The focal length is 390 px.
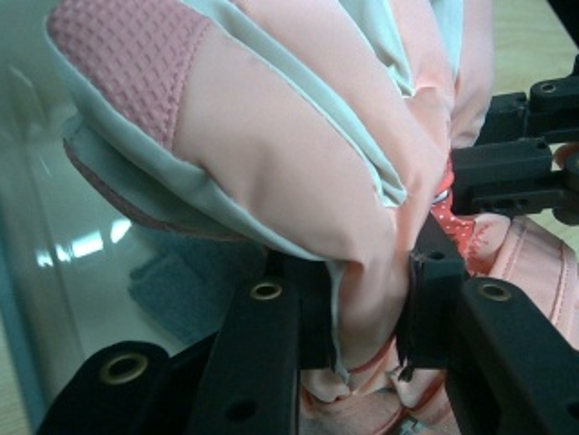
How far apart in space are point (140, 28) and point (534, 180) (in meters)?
0.093

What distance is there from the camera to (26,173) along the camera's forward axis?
0.199 m

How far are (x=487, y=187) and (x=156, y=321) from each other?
16.3cm

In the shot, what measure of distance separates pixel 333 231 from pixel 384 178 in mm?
16

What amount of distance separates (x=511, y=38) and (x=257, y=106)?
1.675 ft

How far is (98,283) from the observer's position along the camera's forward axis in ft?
0.636

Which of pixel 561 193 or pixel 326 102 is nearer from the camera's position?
pixel 326 102

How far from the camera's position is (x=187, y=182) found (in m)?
0.068

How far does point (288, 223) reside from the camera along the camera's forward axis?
0.232ft

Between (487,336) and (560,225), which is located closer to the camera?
(487,336)

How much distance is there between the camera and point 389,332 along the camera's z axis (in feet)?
0.277

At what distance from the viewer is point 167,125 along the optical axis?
6.4 cm

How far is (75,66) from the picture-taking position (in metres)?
0.064

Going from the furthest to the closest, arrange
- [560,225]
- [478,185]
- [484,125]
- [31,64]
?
[560,225] → [31,64] → [484,125] → [478,185]

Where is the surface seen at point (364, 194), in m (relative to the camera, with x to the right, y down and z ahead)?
(0.014, -0.004, 0.074)

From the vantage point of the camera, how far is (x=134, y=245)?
0.672 feet

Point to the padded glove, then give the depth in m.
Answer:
[299, 154], 0.068 m

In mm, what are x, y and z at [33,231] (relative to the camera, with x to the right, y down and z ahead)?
(-119, 6, 192)
